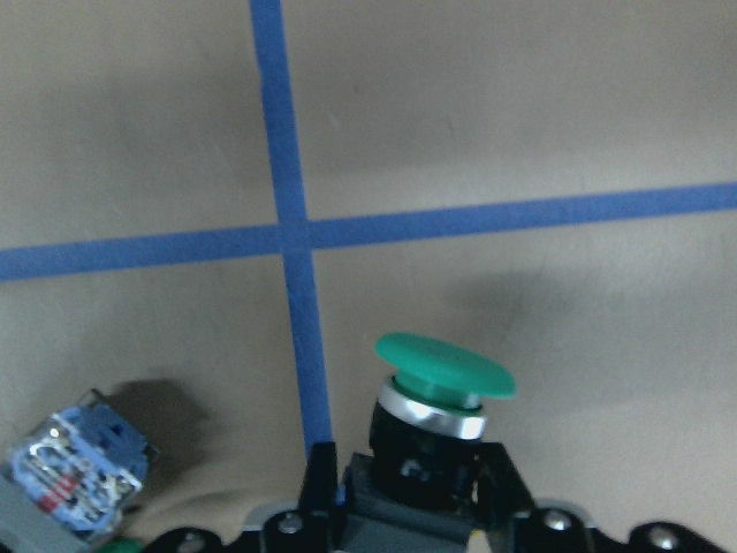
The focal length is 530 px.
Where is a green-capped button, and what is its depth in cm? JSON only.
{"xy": [443, 375], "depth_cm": 13.8}
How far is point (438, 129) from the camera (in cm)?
18.3
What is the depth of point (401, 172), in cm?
18.3
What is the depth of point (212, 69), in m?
0.172
